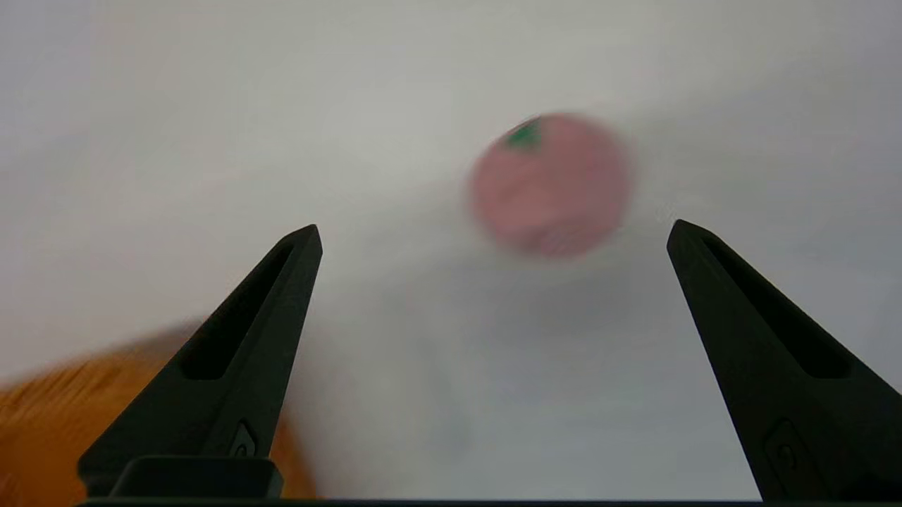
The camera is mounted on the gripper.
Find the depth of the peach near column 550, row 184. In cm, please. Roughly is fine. roughly 25 cm
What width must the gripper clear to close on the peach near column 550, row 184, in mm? roughly 87 mm
